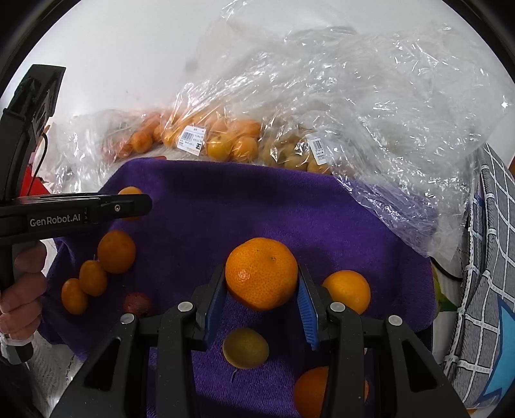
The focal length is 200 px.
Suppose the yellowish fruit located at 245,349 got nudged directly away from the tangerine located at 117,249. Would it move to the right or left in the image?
right
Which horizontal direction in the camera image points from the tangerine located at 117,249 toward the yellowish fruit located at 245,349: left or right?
right
